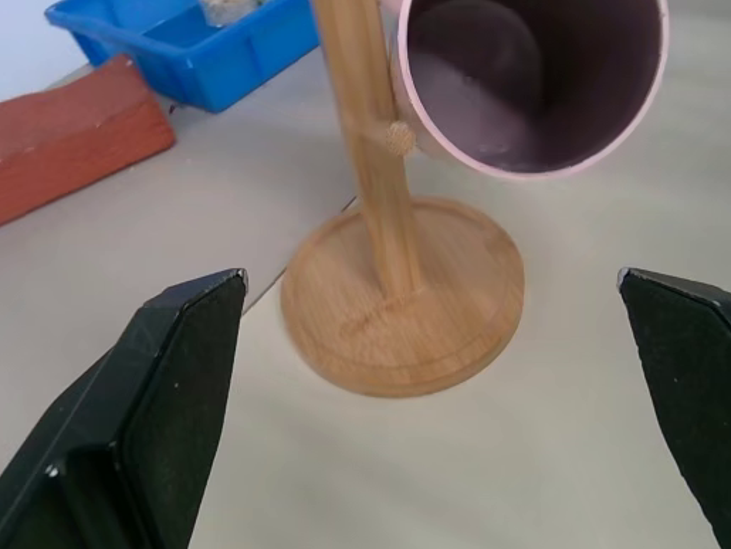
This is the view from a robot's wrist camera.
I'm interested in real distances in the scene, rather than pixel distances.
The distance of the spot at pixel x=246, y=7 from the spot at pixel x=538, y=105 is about 42.7 cm.
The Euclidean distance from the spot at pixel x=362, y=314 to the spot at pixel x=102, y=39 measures 39.7 cm.
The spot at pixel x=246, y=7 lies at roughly 54.6 cm from the camera.
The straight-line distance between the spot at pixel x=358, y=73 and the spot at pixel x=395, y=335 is 12.6 cm.
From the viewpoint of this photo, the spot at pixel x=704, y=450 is 7.6 cm away.
